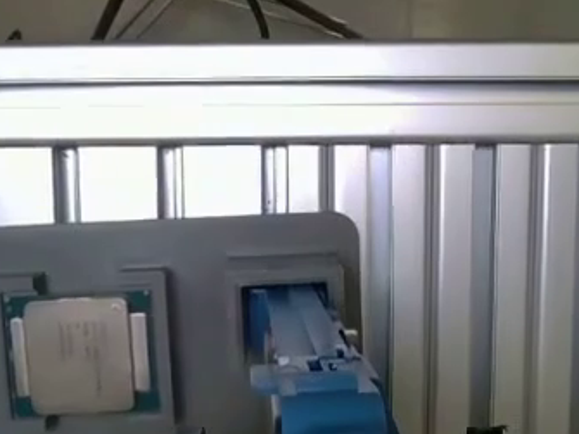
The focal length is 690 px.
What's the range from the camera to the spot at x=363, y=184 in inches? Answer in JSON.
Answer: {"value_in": 10.3}
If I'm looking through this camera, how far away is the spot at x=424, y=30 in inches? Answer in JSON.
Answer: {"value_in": 42.8}
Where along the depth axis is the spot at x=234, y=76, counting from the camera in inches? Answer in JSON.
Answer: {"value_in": 10.1}
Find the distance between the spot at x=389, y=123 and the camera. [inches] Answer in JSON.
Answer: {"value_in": 10.2}
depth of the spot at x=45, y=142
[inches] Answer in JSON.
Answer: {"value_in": 10.1}
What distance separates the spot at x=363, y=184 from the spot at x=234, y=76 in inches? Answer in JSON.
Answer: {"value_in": 2.5}
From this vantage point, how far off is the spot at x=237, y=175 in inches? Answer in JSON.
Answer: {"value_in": 10.2}
